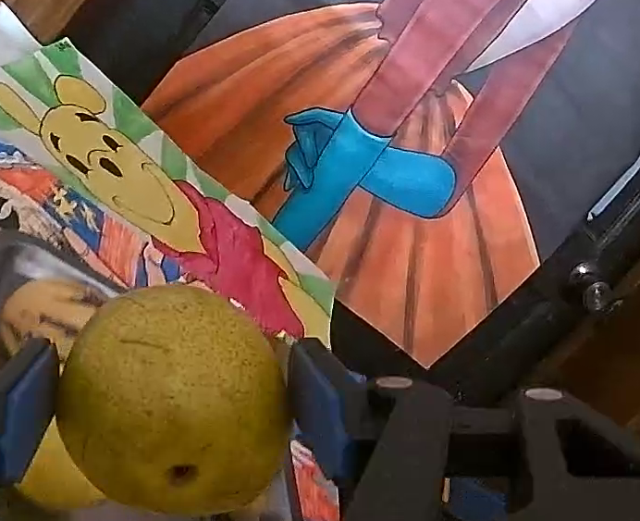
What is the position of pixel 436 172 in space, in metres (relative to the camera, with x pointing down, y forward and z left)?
(-0.118, 0.942, -0.164)

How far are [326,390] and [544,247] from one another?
3.121ft

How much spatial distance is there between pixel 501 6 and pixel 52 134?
2.046 ft

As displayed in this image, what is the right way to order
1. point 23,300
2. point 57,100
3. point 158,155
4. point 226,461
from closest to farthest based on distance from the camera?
point 226,461 → point 23,300 → point 57,100 → point 158,155

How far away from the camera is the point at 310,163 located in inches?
36.38

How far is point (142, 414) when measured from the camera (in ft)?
0.403

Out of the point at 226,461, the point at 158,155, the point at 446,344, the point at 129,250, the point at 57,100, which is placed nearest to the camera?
the point at 226,461

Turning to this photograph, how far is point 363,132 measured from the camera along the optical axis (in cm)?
91.2

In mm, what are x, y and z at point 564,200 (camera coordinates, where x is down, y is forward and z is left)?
(-80, 976, -369)

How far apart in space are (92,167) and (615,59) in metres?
0.749

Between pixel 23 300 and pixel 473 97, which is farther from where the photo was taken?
pixel 473 97

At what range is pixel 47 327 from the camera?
0.281 metres

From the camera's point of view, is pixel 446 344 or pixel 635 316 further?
pixel 446 344

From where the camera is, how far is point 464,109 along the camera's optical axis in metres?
0.908

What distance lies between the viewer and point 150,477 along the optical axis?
0.124 m

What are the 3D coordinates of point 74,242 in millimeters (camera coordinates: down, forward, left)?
(-10, 406, 152)

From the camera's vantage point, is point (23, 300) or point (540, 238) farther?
point (540, 238)

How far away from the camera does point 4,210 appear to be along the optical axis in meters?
0.381

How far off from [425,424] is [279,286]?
1.768 ft

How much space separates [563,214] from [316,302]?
0.499 m

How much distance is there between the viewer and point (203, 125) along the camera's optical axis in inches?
35.21

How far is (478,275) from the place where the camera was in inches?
40.00

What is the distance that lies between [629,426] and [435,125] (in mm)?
489
